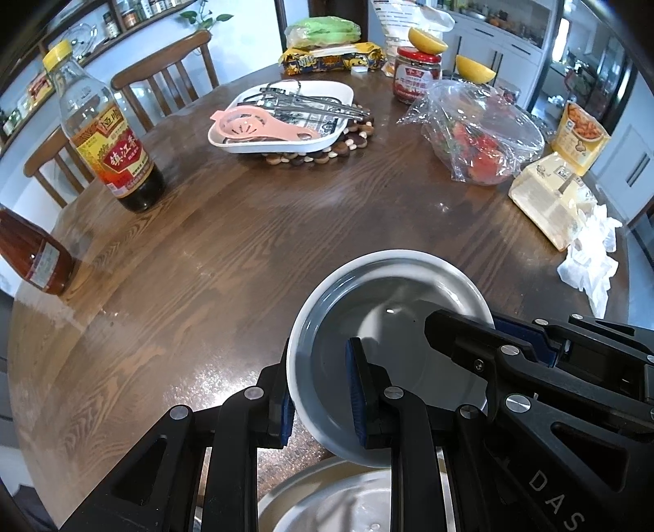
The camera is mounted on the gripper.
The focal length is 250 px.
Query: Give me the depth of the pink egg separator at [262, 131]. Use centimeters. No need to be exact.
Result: 21 centimeters
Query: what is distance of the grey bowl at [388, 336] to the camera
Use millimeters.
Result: 130 millimeters
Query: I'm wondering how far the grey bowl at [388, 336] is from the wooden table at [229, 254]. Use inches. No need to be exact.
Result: 6 inches
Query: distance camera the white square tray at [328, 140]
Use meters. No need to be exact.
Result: 0.20 meters
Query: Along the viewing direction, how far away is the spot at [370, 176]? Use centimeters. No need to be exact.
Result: 23 centimeters
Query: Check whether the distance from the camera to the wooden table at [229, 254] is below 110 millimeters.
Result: No
